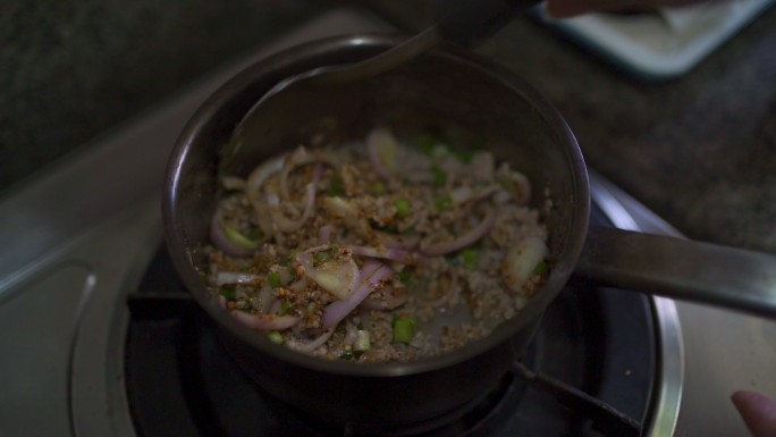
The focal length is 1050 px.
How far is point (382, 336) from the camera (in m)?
0.415
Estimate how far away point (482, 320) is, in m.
0.436
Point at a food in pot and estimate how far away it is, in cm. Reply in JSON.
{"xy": [378, 248], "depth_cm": 42.4}
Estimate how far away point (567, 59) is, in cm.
52.0
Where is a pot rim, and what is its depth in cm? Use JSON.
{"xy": [390, 367], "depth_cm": 34.7}
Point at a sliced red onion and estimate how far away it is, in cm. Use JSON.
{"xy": [463, 238], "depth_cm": 44.9}
